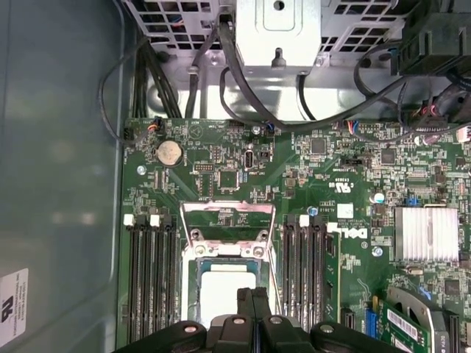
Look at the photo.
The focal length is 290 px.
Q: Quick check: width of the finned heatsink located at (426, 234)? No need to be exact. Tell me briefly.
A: Approximately 48 mm.
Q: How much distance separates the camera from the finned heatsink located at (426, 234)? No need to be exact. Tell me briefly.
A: Depth: 229 mm.
